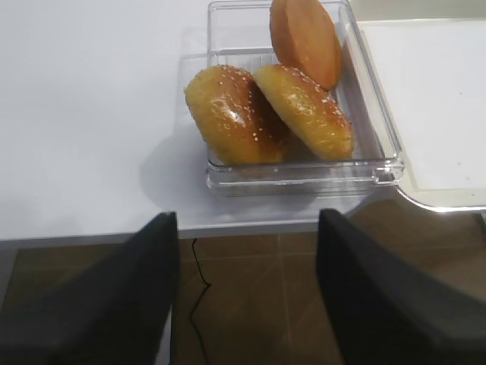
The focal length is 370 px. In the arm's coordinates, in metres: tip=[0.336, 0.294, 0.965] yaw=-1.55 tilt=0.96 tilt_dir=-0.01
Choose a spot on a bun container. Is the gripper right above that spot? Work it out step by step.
Bun container: pixel (221, 164)
Where the gripper would land: (236, 333)
Error right in the image ≈ -0.012 m
Error up in the image ≈ 0.101 m
Image right, in the arm's axes = (cos(yaw), sin(yaw)) = (cos(-1.55), sin(-1.55)) = (0.021, -1.000)
Image up, in the arm's axes = (-sin(yaw), cos(yaw)) = (1.000, 0.021)
Move = error right × image right + error up × image up = -0.012 × (0.021, -1.000) + 0.101 × (1.000, 0.021) = (0.101, 0.014) m
Target = tip + move = (0.336, 0.294) + (0.101, 0.014) = (0.437, 0.308) m
Length of the move = √(0.101² + 0.014²) = 0.102 m
Lined up (within 0.02 m)? 0.102 ≥ 0.02, so no
